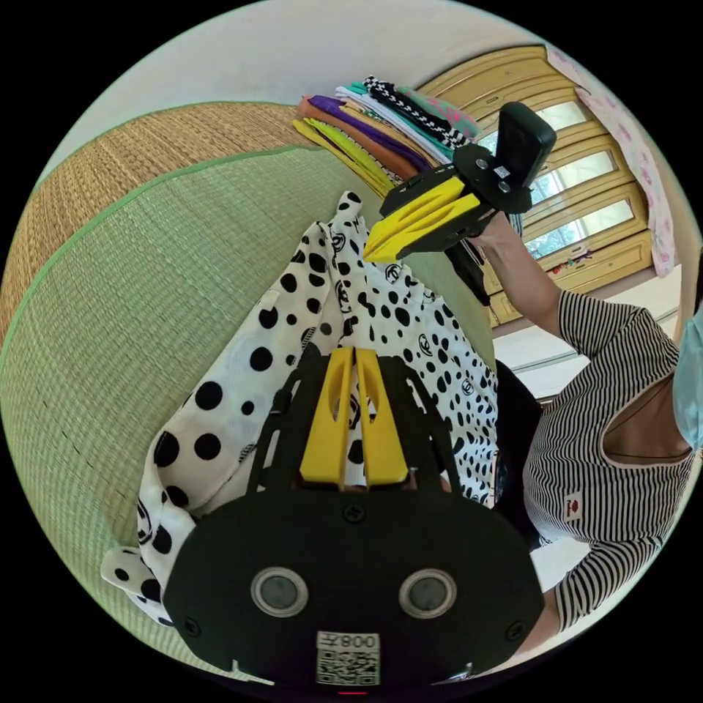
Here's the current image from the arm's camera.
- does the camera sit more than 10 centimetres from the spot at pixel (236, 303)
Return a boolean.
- True
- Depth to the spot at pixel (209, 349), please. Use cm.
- It's roughly 11.7 centimetres from the lens.
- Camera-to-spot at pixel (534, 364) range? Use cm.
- Roughly 152.1 centimetres.
